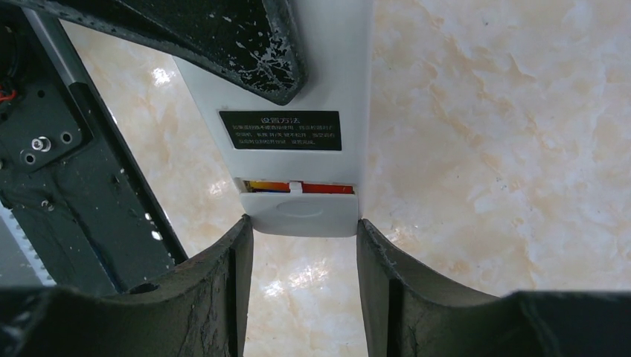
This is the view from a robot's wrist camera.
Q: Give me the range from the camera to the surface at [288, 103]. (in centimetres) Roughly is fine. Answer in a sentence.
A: From the viewpoint of this photo, the surface at [288, 103] is 8 centimetres away.
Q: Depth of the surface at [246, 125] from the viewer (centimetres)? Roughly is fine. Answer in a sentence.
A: The surface at [246, 125] sits 10 centimetres from the camera.
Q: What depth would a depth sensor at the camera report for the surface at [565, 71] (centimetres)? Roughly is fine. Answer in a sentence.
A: Seen from the camera, the surface at [565, 71] lies at a depth of 23 centimetres.
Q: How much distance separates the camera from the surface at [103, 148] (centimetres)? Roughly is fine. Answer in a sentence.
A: The z-distance from the camera to the surface at [103, 148] is 27 centimetres.
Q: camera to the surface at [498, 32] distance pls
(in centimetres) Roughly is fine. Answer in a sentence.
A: The surface at [498, 32] lies at roughly 23 centimetres from the camera.
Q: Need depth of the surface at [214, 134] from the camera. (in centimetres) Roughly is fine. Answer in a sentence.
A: The camera is separated from the surface at [214, 134] by 11 centimetres.
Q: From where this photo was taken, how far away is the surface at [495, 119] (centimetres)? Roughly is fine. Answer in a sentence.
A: Along the camera's viewing axis, the surface at [495, 119] is 24 centimetres out.
